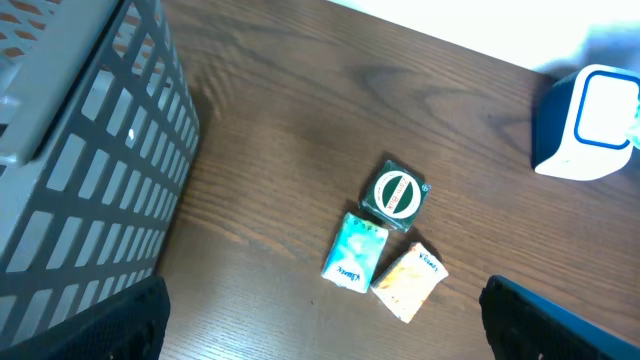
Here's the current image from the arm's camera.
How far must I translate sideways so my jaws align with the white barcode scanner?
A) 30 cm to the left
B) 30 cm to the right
B)
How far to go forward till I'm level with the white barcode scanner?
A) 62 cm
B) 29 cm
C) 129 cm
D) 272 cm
B)
